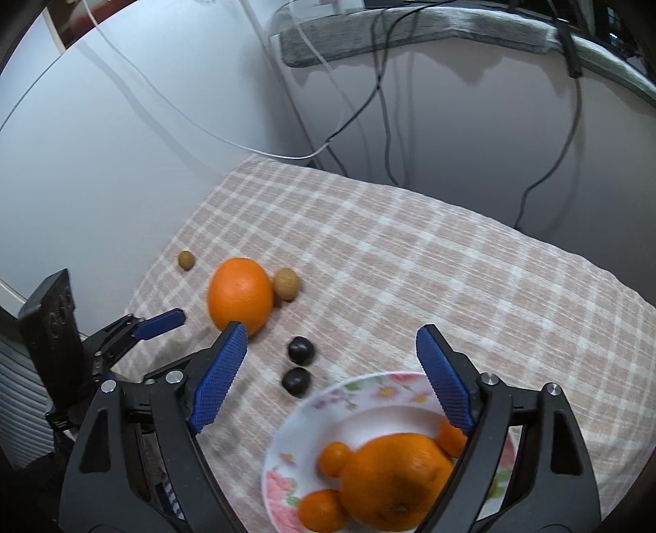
Find how much deeper pixel x=490, y=188 is than pixel x=209, y=376 in this image. A rough figure will do. Say it as you would aloud.

Twenty-seven centimetres.

Find how much deeper pixel x=133, y=279 is than the flowered plate at x=361, y=400 in this image. A rough figure will do. Say it as you would aloud.

Eighteen centimetres.

Find how much deeper pixel x=185, y=168 is than pixel x=391, y=272 in this image. A rough figure will do. Say it as you would aloud.

Thirteen centimetres.

